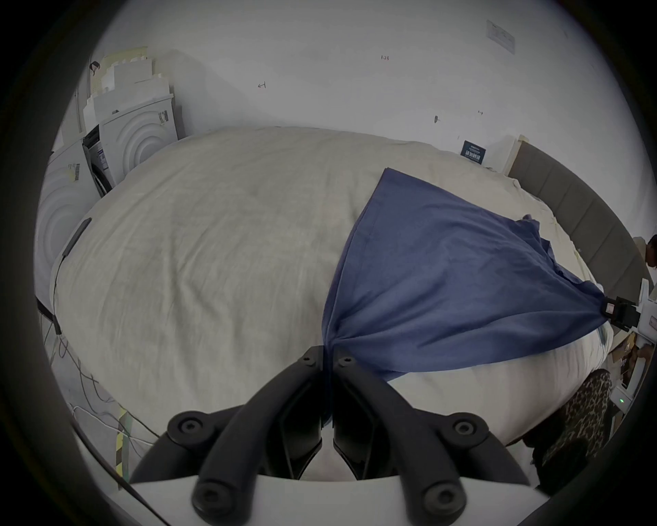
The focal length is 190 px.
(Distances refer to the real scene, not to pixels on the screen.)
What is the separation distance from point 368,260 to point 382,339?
0.103m

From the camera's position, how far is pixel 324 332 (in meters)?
0.175

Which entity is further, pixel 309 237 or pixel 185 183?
pixel 185 183

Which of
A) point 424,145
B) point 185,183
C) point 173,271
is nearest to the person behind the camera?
point 173,271

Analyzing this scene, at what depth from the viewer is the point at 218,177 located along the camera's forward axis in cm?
38.0

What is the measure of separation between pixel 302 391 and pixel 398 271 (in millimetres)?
191

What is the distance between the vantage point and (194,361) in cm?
14.4

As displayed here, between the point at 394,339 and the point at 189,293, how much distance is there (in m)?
0.232

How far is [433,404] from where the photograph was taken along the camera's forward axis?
0.449 ft

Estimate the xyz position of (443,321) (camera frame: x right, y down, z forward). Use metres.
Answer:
(0.126, 0.063, 0.183)

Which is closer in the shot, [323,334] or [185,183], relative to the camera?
[323,334]

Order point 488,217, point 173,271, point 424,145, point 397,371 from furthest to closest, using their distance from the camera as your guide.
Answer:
point 424,145
point 488,217
point 173,271
point 397,371

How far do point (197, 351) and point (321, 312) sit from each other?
0.446 feet

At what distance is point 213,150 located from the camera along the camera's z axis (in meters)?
0.536

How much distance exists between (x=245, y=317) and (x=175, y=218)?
0.258m

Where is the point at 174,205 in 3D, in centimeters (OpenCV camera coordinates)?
(-31.8, -11.8, 30.4)

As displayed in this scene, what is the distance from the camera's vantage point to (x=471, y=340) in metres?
0.167

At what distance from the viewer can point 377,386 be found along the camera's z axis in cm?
6.7

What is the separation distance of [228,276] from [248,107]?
3.791 ft

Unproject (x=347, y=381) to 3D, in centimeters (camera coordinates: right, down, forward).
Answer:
(0.8, 5.0, 7.2)

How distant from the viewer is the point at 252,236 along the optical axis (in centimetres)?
26.0

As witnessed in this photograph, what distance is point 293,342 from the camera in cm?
17.1

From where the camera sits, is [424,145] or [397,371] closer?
[397,371]
